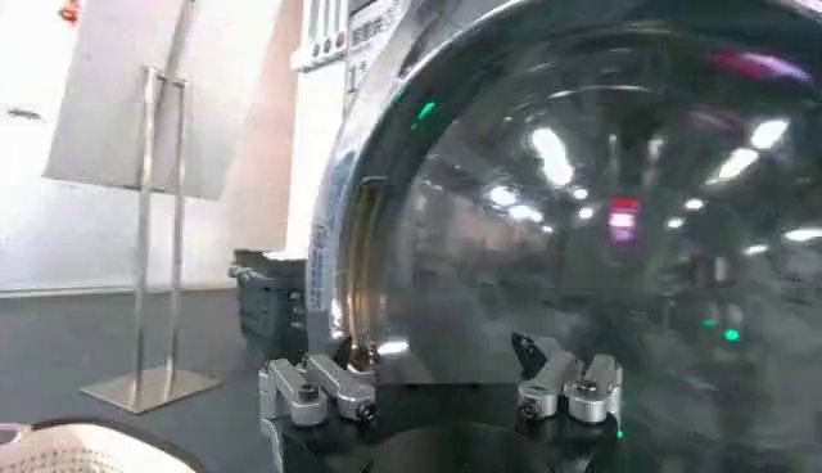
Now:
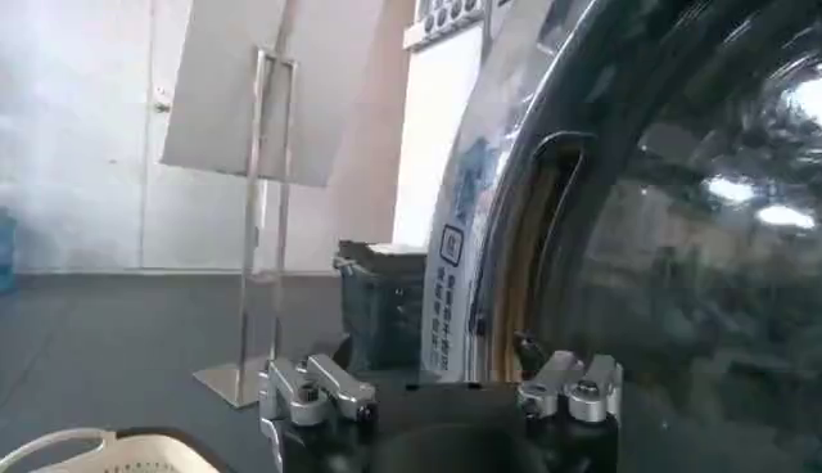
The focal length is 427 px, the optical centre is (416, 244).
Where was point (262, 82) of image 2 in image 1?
[153, 101]
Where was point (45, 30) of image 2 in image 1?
out of view
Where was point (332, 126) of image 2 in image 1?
[225, 142]
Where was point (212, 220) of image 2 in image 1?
[87, 234]
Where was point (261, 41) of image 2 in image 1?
[151, 61]
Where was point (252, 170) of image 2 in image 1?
[145, 184]
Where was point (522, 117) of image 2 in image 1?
[349, 168]
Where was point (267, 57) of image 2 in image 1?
[158, 76]
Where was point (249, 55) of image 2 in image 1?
[139, 74]
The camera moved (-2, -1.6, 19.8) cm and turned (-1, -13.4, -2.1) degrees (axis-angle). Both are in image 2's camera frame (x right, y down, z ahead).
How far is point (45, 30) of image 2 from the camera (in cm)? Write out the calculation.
Same point in image 1: out of view, so can't triangulate
Depth by eye ≈ 244.8 cm
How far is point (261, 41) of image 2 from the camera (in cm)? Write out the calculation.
Same point in image 1: (151, 61)
Lens distortion: small
Corrected for the turn = (151, 61) rotated by (1, 13.4, 2.1) degrees = (278, 65)
Parallax in y = 65 − 41 = 24 px
Pixels from centre = 65 − 244 = -179 px
Depth = (focal length × move down − pixels from centre × move ahead) / parallax = (427 × (-1.6) − (-179) × 19.8) / 24 = (-683.2 − (-3544.2)) / 24 = 2861 / 24 = 119.2 cm
